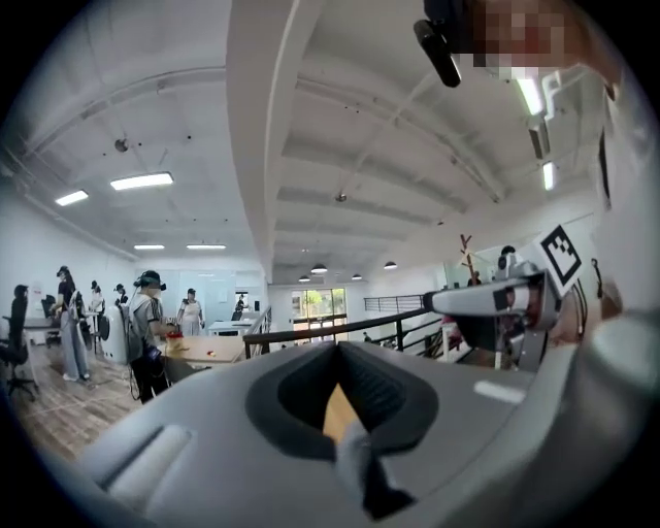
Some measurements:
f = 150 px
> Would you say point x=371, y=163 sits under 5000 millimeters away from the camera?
Yes.
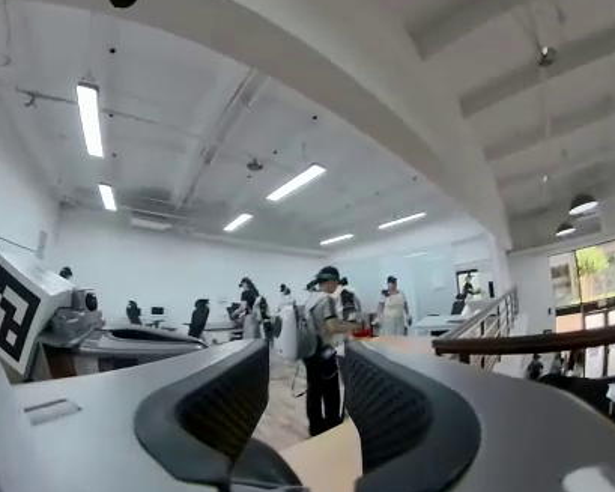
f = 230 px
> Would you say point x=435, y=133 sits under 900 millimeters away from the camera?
No.
